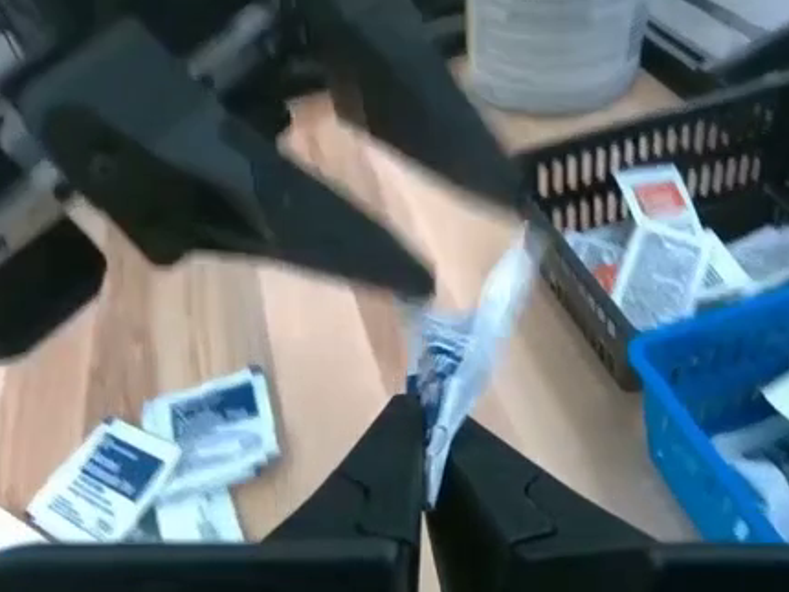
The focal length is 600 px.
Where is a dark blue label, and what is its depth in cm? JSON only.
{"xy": [120, 468], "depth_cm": 24.2}
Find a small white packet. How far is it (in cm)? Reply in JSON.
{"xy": [92, 501], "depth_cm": 23.4}
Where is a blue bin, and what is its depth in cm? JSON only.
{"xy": [707, 361], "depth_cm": 19.0}
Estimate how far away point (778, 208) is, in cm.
28.2
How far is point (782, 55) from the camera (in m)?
0.32
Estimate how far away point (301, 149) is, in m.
0.39
